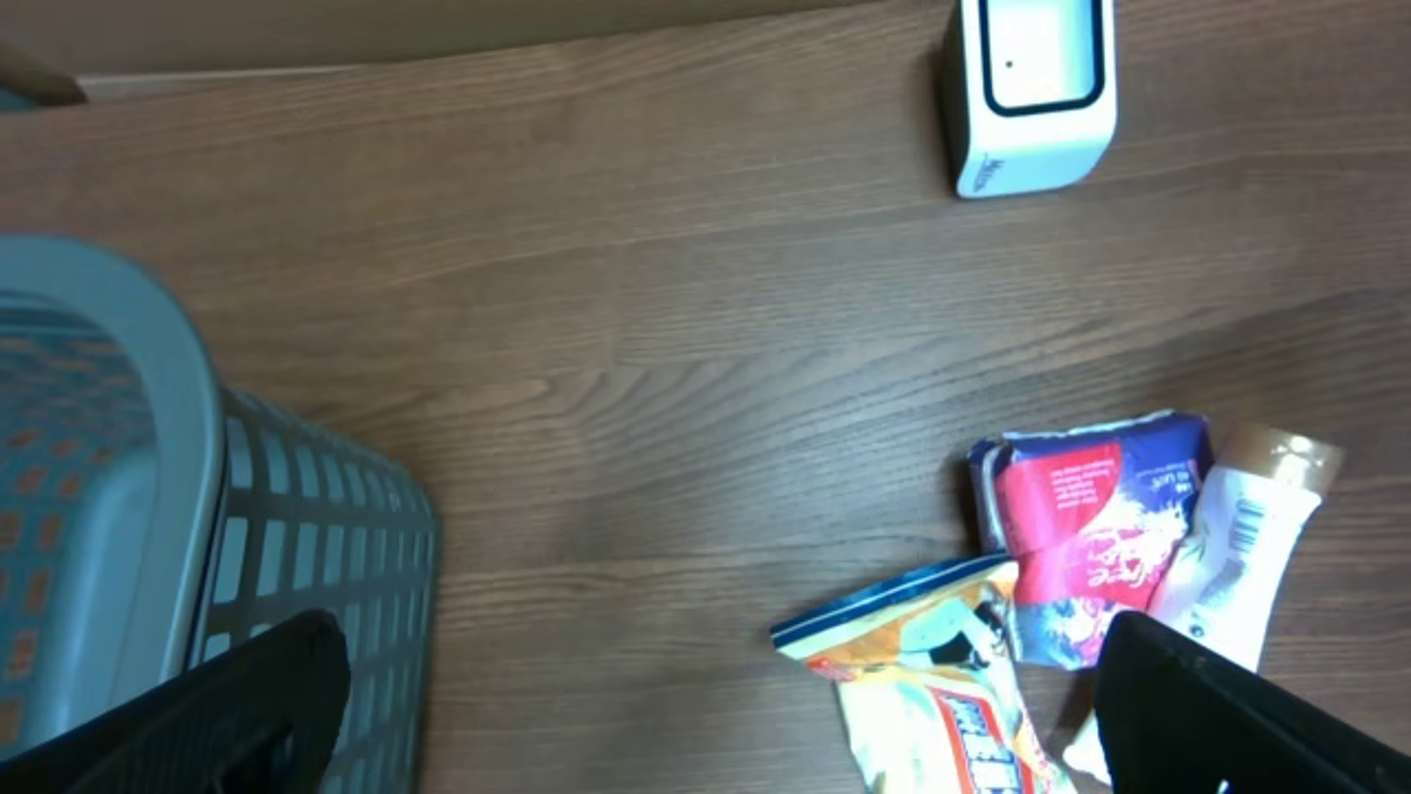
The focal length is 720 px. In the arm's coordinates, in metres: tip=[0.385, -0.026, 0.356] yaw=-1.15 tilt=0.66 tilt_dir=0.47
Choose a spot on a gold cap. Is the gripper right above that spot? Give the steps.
Gold cap: at (1271, 453)
Spot straight below the gripper: (725, 572)
Offset right in the image ≈ 0.270 m
Offset up in the image ≈ 0.063 m
Image right, in the arm's axes = (cos(yaw), sin(yaw)) = (cos(-1.15), sin(-1.15)) = (0.408, -0.913)
Image up, in the arm's axes = (-sin(yaw), cos(yaw)) = (0.913, 0.408)
Move = offset right × image right + offset up × image up = 0.270 × (0.408, -0.913) + 0.063 × (0.913, 0.408) = (0.168, -0.221) m
New position = tip + move = (0.385, -0.026) + (0.168, -0.221) = (0.553, -0.247) m
Length of the move = √(0.168² + (-0.221)²) = 0.278 m
Lined up (within 0.02 m)? 0.278 ≥ 0.02, so no
